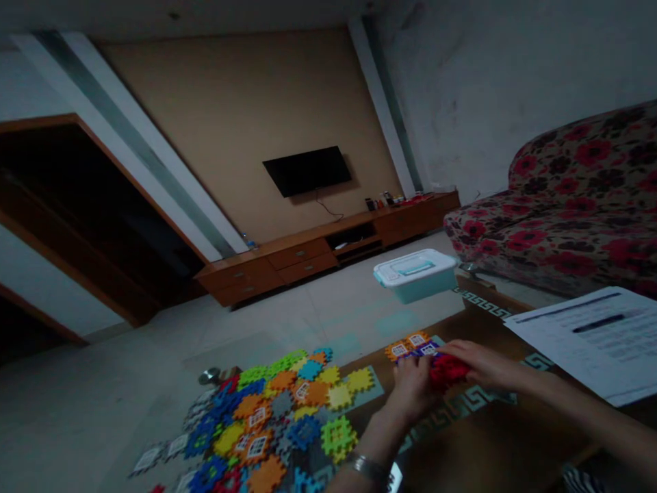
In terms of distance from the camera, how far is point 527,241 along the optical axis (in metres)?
0.821

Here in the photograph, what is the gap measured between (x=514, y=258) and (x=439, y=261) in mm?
617

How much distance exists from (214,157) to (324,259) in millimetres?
1476

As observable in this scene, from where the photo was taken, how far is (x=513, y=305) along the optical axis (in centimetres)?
64.6

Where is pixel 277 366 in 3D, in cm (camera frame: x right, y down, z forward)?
(-12.5, 41.4, 60.3)

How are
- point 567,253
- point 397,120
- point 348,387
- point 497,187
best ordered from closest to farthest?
point 348,387
point 567,253
point 497,187
point 397,120

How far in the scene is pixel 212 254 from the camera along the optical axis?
7.327ft

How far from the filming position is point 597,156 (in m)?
0.853

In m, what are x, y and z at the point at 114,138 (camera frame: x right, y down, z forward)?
(-1.416, -0.973, 1.693)

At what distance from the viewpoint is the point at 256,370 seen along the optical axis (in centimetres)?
63.7

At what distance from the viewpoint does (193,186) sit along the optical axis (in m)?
1.980

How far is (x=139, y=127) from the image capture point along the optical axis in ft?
5.324

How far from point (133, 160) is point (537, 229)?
2605mm

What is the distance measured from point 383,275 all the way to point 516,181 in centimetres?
140.1

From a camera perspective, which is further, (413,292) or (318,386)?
(413,292)

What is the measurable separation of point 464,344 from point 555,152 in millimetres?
1523

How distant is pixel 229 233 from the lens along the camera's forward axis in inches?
87.30

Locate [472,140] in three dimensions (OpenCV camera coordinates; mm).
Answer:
(1285, -1261, 1717)

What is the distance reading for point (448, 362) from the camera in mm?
407

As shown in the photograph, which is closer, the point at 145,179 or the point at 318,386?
the point at 318,386

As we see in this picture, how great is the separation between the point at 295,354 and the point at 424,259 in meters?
0.540

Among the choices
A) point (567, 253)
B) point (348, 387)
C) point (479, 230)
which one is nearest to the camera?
point (348, 387)

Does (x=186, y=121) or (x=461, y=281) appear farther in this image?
(x=186, y=121)
